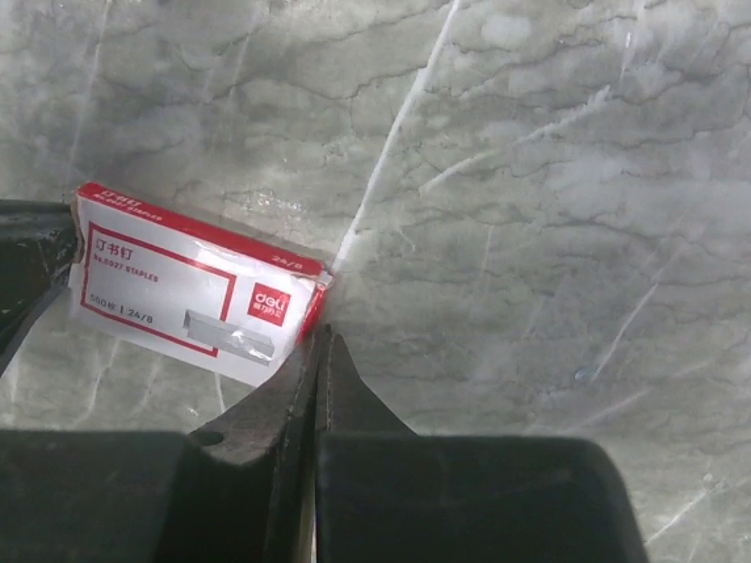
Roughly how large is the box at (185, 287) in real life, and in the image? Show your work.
Physical span ≈ 6.6 cm
Opposite edges: (81, 251), (306, 330)
Span in pixels = √((306 - 81)² + (330 - 251)²) = 238 px
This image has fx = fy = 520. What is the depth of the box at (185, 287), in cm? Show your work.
Distance = focal length × physical span / span in pixels = 520 × 6.6 / 238 = 14.4 cm
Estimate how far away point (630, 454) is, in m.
0.148
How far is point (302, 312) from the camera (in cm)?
13.8
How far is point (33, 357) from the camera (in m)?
0.173
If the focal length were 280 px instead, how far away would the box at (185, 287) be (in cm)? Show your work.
Distance = focal length × physical span / span in pixels = 280 × 6.6 / 238 = 7.8 cm
